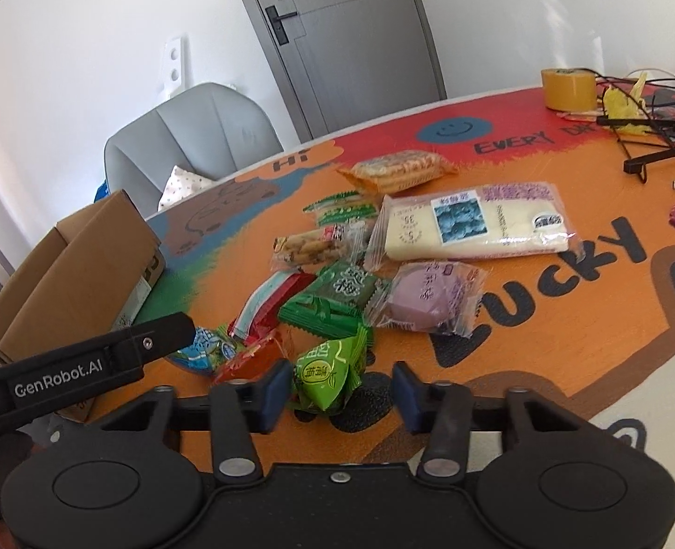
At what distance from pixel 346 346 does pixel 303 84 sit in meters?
1.809

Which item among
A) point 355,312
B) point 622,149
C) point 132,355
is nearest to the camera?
point 132,355

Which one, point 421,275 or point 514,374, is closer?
point 514,374

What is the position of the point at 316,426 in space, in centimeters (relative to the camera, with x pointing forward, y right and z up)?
(16.0, -1.0, -7.5)

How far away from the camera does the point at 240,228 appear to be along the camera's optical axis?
13.77 inches

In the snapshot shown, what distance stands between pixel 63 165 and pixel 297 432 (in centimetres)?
239.1

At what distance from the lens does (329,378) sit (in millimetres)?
136

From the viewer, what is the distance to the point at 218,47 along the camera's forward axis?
1432mm

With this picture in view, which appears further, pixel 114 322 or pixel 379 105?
pixel 379 105

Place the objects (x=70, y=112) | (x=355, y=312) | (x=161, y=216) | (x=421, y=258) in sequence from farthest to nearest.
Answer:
(x=70, y=112), (x=161, y=216), (x=421, y=258), (x=355, y=312)

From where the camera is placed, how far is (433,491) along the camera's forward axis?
1.95 inches

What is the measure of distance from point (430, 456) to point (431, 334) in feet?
0.407

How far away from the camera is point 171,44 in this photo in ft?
4.411

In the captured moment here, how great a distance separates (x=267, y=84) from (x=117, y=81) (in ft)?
2.854

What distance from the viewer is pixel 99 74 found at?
136.0 cm

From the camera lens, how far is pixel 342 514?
45 mm

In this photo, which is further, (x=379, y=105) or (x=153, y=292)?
(x=379, y=105)

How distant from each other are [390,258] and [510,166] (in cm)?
16.8

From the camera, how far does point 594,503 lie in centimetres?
3.7

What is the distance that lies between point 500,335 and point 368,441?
0.085 m

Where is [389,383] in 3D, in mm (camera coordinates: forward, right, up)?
(166, 26, -54)

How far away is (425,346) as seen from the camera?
0.578 feet

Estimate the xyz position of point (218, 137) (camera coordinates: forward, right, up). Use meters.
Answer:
(0.860, -0.323, 0.375)
